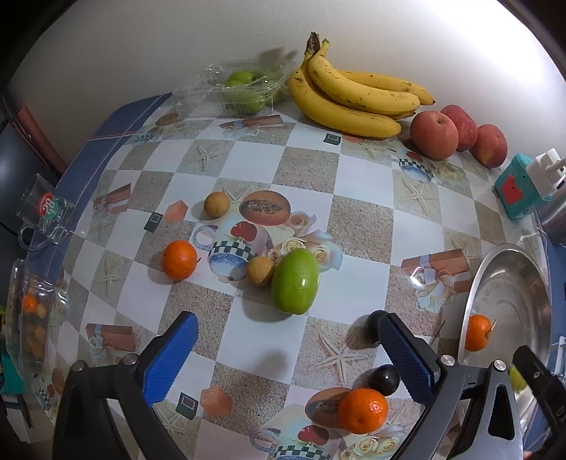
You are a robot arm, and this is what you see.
Input: Toward which side of the frame must the dark fruit seen at (384,379) be moved to get to the green mango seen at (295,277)? Say left or right.
Output: left
Input: Based on the image, is the green mango less than 2 cm across?
Output: no
Input: With respect to the picture, does the small tan fruit seen at (260,269) head down or up to reach the orange seen at (362,411)?
Output: down
Input: Which vertical direction in the image is the green mango from the orange seen at (362,411)? Answer up or down.
Output: up
Input: Horizontal direction for moving the small tan fruit seen at (260,269) to the orange seen at (362,411)? (left/right)
Output: right
Input: On screen, relative to the small tan fruit seen at (260,269), is the dark fruit seen at (384,379) up or down?
Output: down
